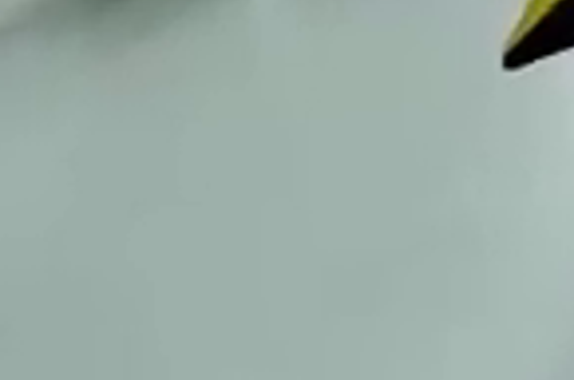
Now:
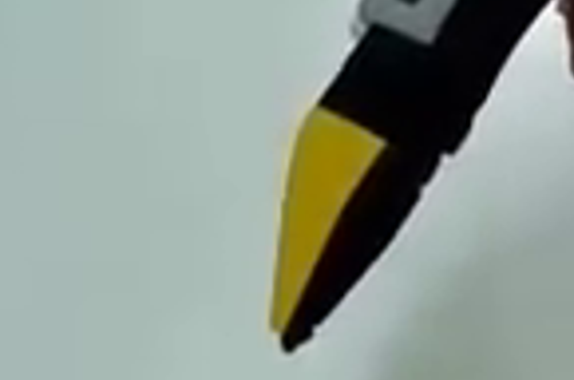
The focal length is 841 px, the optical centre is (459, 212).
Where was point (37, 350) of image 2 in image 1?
[304, 358]
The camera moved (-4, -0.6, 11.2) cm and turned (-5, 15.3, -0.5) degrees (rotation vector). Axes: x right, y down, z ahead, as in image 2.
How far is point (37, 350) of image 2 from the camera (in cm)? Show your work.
In image 1: (304, 358)
Lens distortion: too large to triangulate
Depth by eye ≈ 20.5 cm
